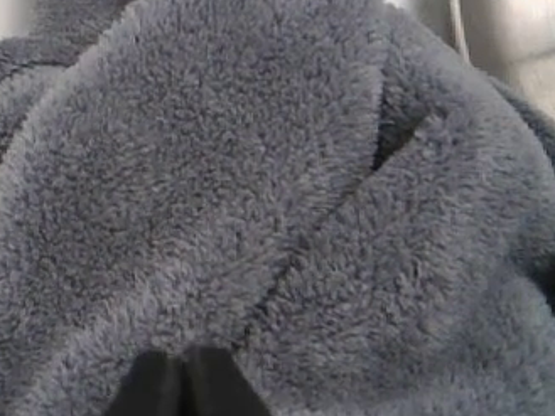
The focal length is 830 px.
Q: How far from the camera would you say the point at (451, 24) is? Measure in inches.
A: 11 in
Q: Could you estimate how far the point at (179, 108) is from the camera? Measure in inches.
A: 8 in
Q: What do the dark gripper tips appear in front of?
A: The fluffy, folded fabric.
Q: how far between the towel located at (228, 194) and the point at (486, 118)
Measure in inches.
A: 3 in
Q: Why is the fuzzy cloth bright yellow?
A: The fuzzy cloth isn't yellow; it's grey.
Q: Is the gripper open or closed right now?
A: It looks closed or nearly closed, as the two dark tips at the bottom edge are close together.
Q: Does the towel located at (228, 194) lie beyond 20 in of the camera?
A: no
